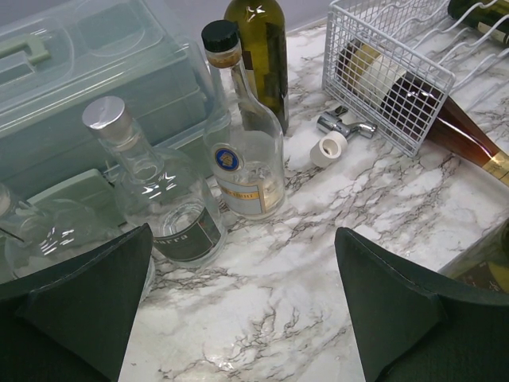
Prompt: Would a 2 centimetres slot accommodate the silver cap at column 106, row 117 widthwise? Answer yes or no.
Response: No.

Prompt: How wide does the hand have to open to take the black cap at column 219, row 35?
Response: Approximately 2.8 centimetres.

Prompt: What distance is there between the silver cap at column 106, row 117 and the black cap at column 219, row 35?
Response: Approximately 10.4 centimetres.

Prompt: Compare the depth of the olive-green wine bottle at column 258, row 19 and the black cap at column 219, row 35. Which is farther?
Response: The olive-green wine bottle.

